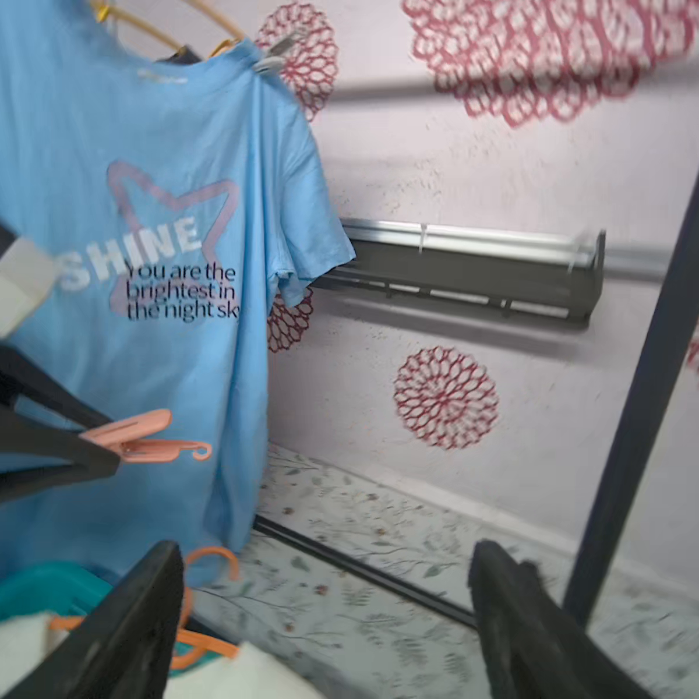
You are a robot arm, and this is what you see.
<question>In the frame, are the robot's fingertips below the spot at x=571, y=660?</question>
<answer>No.</answer>
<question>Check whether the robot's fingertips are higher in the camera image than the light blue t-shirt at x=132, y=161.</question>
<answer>No.</answer>
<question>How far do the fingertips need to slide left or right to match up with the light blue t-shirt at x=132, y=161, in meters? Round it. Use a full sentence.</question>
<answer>For the fingers to line up with the light blue t-shirt at x=132, y=161, the hand should shift 0.19 m left.</answer>
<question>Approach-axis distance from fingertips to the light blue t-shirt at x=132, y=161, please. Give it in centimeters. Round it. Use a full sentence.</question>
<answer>The approach depth from the fingertips to the light blue t-shirt at x=132, y=161 is about 35 cm.</answer>
